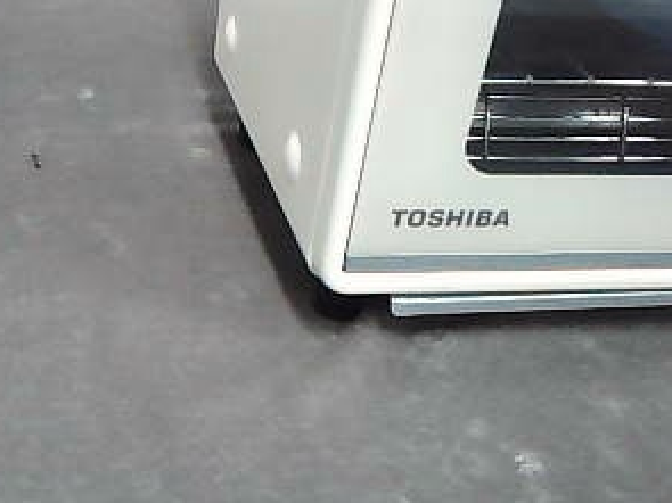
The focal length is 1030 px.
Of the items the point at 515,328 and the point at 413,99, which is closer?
the point at 413,99

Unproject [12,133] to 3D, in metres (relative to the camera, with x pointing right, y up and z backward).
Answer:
(-0.154, 0.057, -0.484)

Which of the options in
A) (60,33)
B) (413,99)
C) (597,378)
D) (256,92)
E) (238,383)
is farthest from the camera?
(60,33)

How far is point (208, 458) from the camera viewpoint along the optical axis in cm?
31.1

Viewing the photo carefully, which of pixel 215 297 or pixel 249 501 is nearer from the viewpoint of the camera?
pixel 249 501

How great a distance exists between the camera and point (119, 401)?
32.6 centimetres

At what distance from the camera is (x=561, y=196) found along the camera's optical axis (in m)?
0.357

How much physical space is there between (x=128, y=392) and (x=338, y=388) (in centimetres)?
7.1

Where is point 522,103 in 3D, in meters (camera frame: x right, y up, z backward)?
(0.057, 0.046, -0.333)

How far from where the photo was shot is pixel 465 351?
38.1 centimetres

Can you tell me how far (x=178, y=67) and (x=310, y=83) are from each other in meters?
0.253

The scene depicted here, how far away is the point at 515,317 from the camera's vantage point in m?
0.407

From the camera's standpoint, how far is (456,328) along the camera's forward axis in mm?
394

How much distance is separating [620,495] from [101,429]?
0.160m

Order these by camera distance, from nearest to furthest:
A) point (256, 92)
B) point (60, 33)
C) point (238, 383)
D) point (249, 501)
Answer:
point (249, 501), point (238, 383), point (256, 92), point (60, 33)

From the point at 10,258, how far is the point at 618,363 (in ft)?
0.756

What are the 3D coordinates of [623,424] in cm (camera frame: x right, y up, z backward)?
(9.5, -5.8, -36.0)

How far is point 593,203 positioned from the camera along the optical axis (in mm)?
363

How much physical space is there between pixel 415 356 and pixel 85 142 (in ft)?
0.679

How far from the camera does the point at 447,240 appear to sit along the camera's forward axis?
0.356 meters

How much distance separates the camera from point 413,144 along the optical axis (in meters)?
0.329

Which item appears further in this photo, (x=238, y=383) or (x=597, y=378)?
(x=597, y=378)
